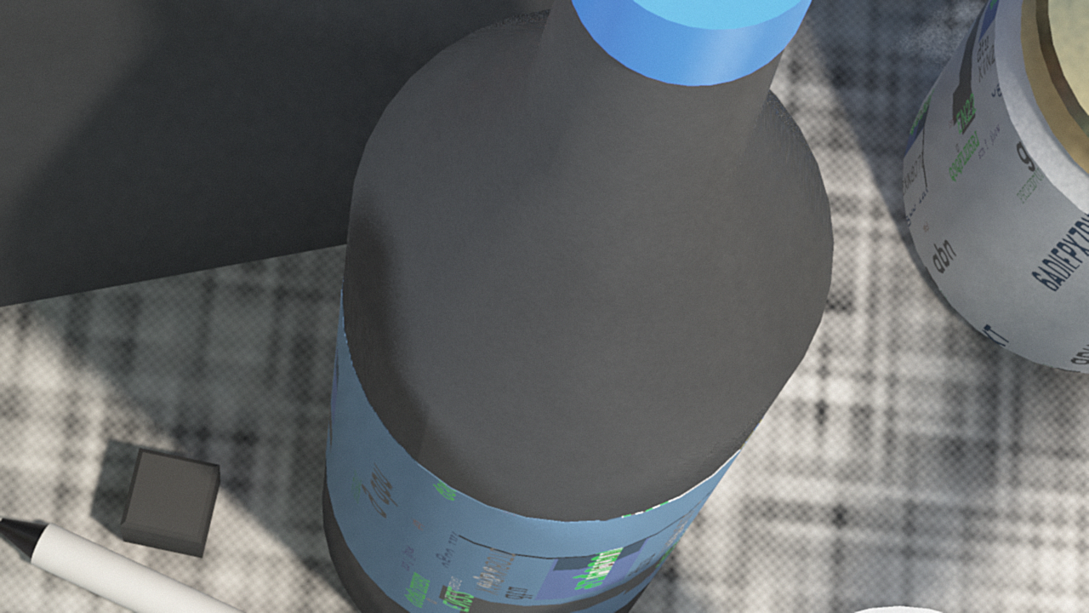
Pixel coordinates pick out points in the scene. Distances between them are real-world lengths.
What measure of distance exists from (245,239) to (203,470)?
53 millimetres

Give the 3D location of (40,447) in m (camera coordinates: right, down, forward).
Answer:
(-0.110, 0.031, 0.591)

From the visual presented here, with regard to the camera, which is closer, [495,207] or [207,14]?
[495,207]

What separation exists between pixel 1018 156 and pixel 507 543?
0.487ft

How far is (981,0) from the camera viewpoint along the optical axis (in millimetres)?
647

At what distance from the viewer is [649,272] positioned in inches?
14.82

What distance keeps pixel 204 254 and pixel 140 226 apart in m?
0.029

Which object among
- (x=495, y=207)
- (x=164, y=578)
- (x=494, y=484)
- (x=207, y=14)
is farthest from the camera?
(x=164, y=578)

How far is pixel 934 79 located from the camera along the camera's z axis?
2.097ft

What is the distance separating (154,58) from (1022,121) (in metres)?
0.174

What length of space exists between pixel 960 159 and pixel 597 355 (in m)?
0.207

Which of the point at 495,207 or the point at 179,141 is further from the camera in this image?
the point at 179,141

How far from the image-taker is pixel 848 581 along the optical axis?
601 mm

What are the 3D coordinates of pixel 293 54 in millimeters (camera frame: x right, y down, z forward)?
(-46, -46, 499)

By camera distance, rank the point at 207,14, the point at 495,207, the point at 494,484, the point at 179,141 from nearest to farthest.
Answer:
the point at 495,207 < the point at 494,484 < the point at 207,14 < the point at 179,141

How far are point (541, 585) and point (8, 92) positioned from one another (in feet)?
0.430

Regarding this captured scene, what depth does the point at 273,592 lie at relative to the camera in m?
0.587

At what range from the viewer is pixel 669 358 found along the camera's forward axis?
39.2cm

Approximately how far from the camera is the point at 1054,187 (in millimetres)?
539

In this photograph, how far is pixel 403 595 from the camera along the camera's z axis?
0.539 meters

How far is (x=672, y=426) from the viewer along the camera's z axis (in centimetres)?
40.5

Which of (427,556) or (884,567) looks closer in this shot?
(427,556)

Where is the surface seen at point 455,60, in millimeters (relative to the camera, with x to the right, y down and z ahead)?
(-13, -37, 411)
